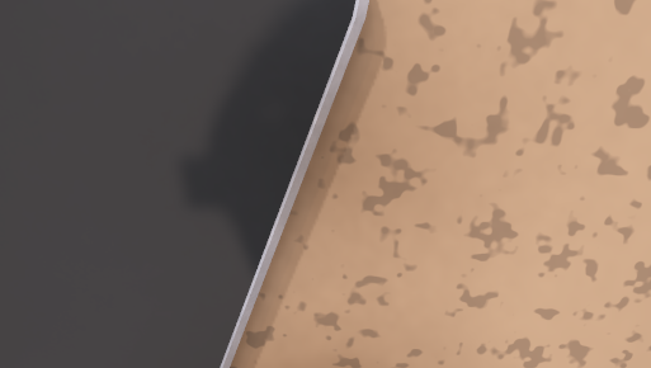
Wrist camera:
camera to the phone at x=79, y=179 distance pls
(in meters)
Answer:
0.104 m
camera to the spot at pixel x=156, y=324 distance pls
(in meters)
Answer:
0.119 m
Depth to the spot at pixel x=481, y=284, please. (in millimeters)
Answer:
121 mm
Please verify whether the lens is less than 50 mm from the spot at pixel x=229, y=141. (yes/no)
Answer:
no
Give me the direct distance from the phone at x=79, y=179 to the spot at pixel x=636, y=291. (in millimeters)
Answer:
109 mm
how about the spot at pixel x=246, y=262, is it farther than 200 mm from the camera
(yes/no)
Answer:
no
